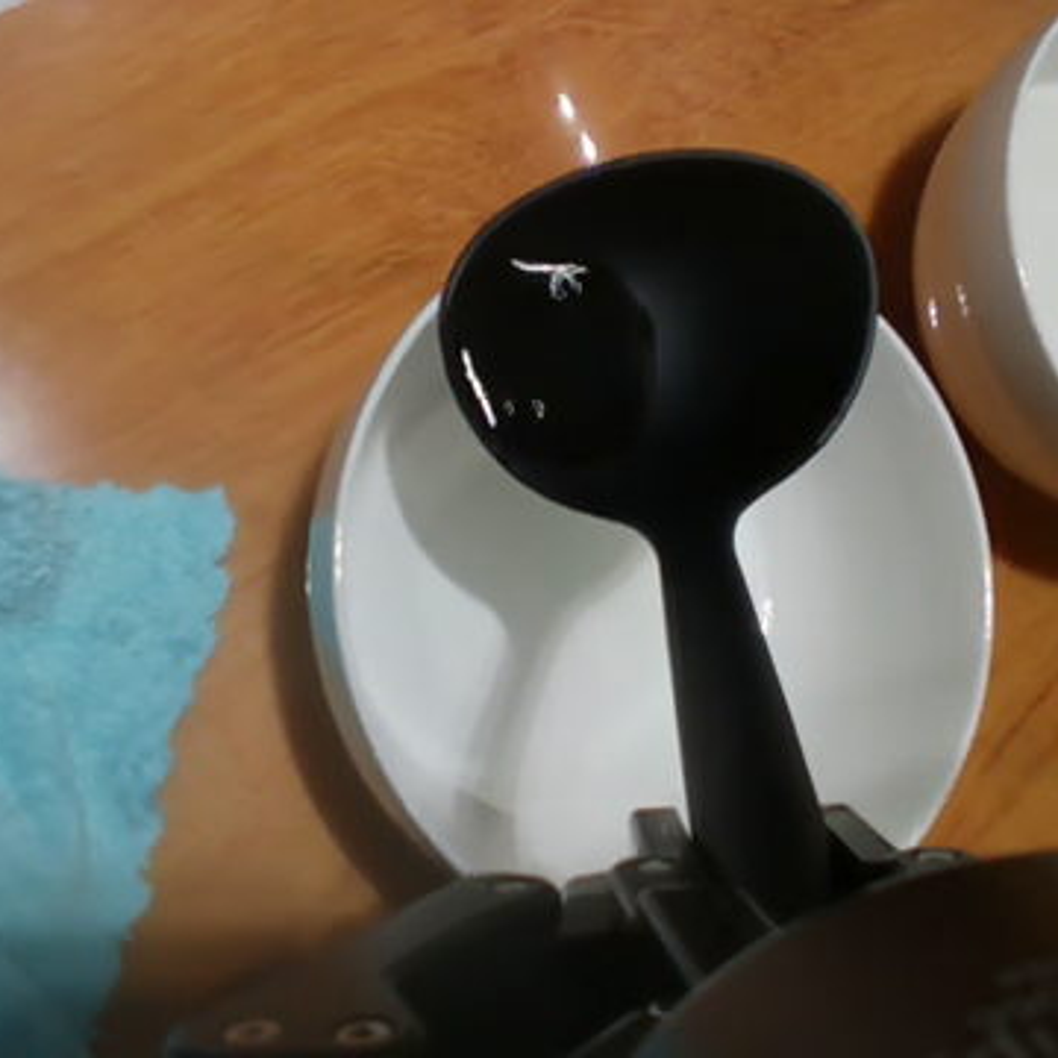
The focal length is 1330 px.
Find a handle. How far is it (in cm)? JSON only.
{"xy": [762, 836], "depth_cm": 15.1}
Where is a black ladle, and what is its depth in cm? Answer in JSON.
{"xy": [656, 321], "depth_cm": 23.5}
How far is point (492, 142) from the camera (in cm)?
40.9
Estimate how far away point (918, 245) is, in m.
0.43
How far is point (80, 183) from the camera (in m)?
0.36
